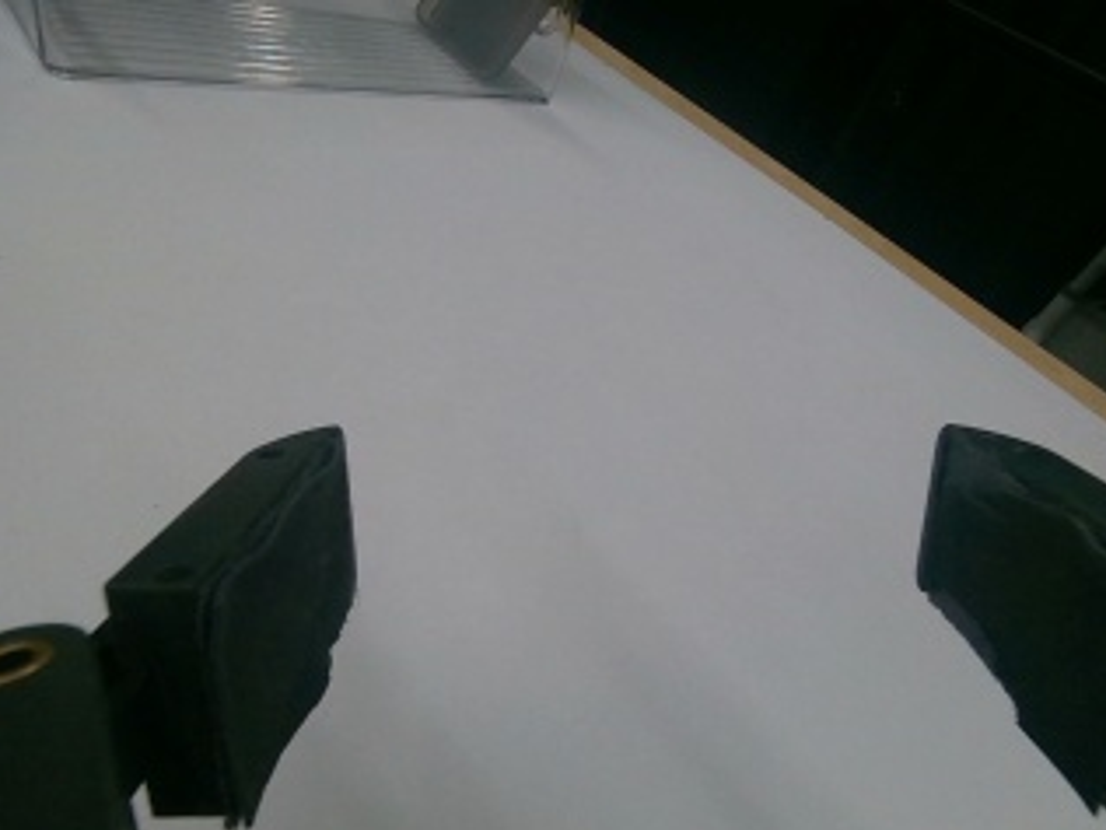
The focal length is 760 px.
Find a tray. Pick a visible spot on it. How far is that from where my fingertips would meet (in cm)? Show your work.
Where the fingertips would meet: at (629, 464), depth ~ 11.2 cm
Tray: at (264, 47), depth ~ 35.7 cm
Forward = object depth - fingertip depth = 35.7 - 11.2 = 24.5 cm
Right of the fingertips ~ -15.3 cm
Down from the fingertips ~ -18.2 cm
Total distance = sqrt(forward**2 + right**2 + down**2) = sqrt(24.5**2 + (-15.3)**2 + (-18.2)**2) = 34.1 cm
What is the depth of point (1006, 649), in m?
0.082
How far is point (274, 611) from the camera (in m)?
0.072
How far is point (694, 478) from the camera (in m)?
0.240
